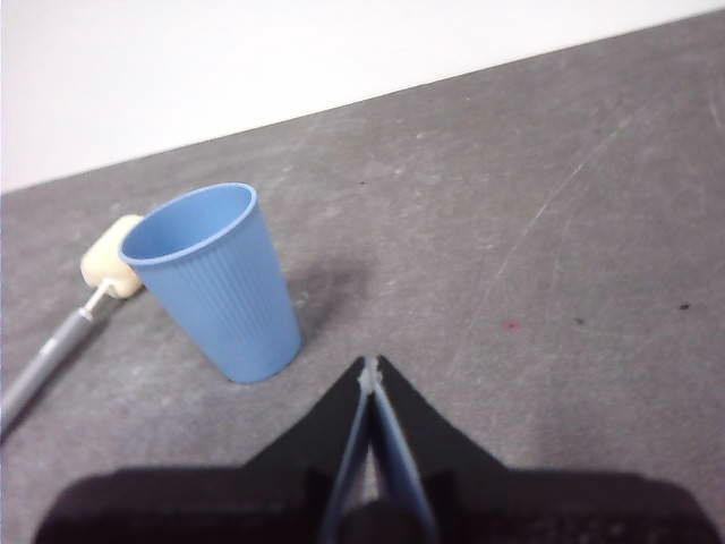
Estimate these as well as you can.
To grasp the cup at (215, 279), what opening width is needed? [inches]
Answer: Roughly 2.8 inches.
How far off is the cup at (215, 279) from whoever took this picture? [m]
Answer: 0.271 metres.
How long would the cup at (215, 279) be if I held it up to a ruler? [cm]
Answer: 12.4 centimetres, roughly.
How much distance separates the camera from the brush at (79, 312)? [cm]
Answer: Its depth is about 42.2 centimetres.
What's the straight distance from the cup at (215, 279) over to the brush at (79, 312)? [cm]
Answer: I get 22.0 centimetres.
